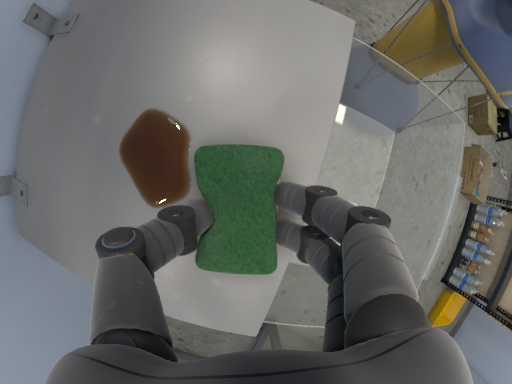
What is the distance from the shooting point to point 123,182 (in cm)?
17.0

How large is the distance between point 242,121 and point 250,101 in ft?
0.064

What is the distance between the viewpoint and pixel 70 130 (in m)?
0.156

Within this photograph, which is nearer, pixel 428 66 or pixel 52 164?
pixel 52 164

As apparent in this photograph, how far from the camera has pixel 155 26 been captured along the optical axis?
148 mm

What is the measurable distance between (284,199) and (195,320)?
6.91 inches

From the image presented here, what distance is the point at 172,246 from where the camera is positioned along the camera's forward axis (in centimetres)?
10.3

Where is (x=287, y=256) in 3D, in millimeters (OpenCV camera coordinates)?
(30, 62, 193)

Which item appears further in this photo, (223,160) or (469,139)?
(469,139)

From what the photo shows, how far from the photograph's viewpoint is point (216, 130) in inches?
6.73

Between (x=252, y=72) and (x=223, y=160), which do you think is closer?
(x=223, y=160)

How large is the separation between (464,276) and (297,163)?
7.388 feet

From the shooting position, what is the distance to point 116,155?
0.166m

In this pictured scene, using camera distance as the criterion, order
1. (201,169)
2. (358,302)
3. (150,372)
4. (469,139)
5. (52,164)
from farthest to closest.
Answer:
1. (469,139)
2. (52,164)
3. (201,169)
4. (358,302)
5. (150,372)

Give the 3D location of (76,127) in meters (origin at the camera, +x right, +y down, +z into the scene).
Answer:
(-0.192, -0.069, 0.157)

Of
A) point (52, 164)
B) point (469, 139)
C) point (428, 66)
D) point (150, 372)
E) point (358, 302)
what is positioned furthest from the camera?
point (469, 139)

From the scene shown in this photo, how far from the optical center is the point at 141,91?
15.9cm

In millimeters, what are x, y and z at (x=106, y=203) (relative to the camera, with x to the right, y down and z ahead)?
(-150, 12, 172)

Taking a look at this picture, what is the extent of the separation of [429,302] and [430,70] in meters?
2.063

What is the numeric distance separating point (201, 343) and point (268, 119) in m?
1.616

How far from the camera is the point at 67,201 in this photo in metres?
0.167

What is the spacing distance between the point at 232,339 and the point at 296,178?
4.900 feet

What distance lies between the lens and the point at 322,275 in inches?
4.47
